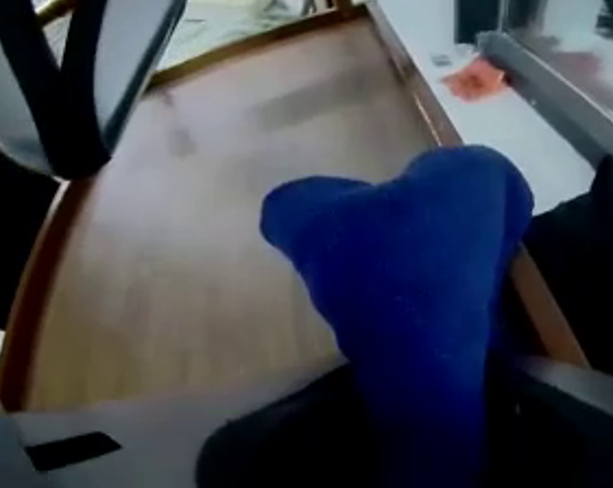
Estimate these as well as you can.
From the lens, the blue cloth at pixel column 415, row 269 is about 3.3 inches away.
From the look of it, point column 337, row 153 is 7.5 inches from the camera.
Point column 553, row 199 is at a depth of 15.5 inches.
Checking point column 522, row 38 against point column 345, row 336, the one with less depth is point column 345, row 336.
From the lens, point column 463, row 110 is about 22.2 inches away.
The z-distance from the camera to point column 321, row 40 is 11.2 inches.
From the lens, point column 391, row 330 is about 3.3 inches away.
